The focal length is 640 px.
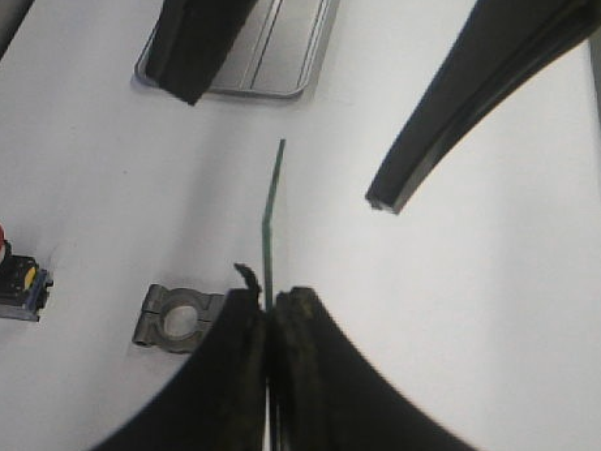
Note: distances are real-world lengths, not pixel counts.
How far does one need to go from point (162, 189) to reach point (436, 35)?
0.25 metres

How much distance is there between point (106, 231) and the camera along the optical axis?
0.45 m

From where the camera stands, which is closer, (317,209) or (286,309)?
(286,309)

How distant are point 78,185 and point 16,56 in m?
0.17

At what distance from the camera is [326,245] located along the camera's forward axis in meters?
0.43

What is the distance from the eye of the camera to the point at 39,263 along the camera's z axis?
1.430 feet

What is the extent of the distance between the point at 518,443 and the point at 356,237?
15.0 centimetres

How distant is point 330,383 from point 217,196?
37.5 cm

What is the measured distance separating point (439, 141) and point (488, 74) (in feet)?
0.05

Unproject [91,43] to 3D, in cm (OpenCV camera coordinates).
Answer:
(-18.3, -16.0, 54.7)

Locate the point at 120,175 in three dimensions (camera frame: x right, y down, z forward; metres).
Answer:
(-0.135, -0.037, 0.471)

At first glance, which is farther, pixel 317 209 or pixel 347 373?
pixel 317 209

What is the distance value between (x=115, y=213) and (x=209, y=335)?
0.37m

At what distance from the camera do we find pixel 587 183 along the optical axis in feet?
1.42

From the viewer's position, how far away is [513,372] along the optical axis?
1.229ft

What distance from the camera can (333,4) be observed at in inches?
21.46

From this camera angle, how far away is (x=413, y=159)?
0.14 meters

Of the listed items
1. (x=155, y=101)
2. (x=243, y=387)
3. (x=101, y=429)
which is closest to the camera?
(x=243, y=387)

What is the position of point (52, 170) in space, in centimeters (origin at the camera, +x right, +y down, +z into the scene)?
(-18.9, -4.2, 47.8)

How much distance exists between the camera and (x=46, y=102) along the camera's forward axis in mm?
516

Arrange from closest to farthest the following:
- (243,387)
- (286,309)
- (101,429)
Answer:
1. (243,387)
2. (286,309)
3. (101,429)

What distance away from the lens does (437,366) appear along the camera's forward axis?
1.244 feet

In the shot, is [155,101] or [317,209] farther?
[155,101]
